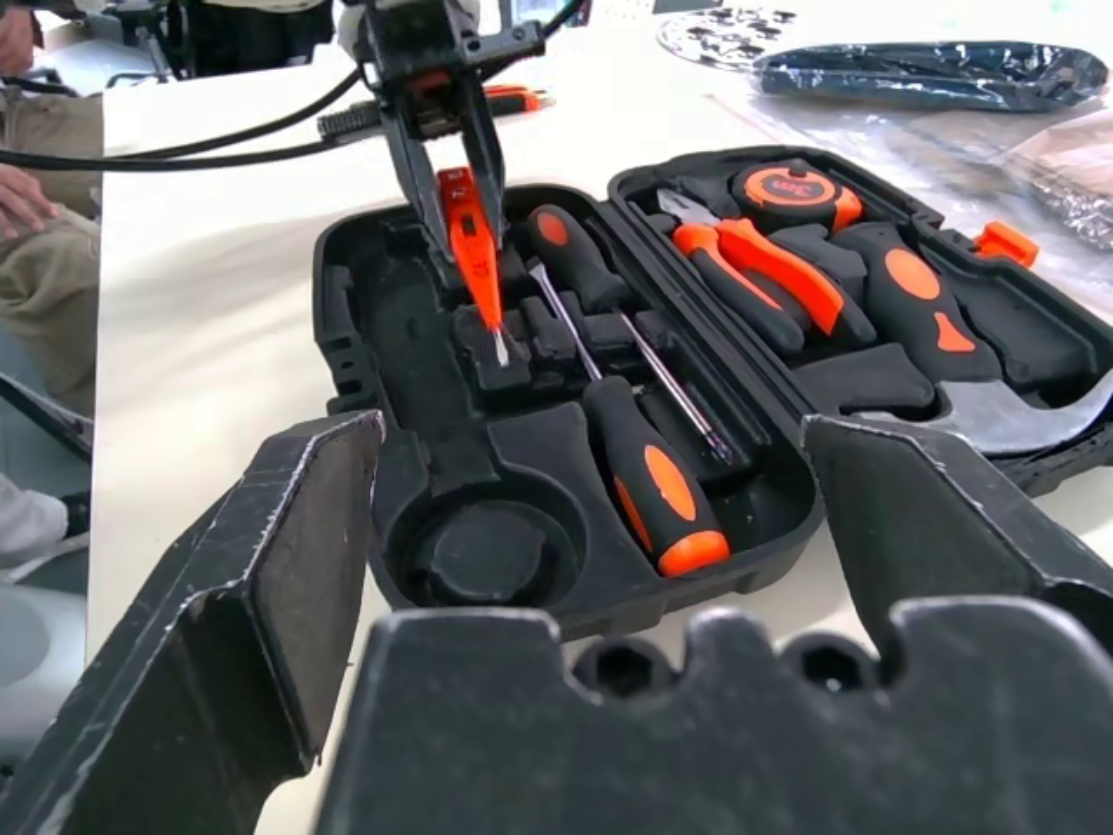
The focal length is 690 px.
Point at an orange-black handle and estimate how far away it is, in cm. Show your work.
Location: (663, 500)
Endpoints: (618, 492), (680, 459)
Size in pixels = sqrt((680 - 618)**2 + (492 - 459)**2) = 70 px
Actual size ~ 2.3 cm
Distance = focal length * actual size / size in pixels = 690 * 2.3 / 70 = 22.7 cm
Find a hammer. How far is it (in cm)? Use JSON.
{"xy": [910, 305], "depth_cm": 28.2}
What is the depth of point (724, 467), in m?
0.235
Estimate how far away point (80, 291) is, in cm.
97.9
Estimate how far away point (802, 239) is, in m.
0.325
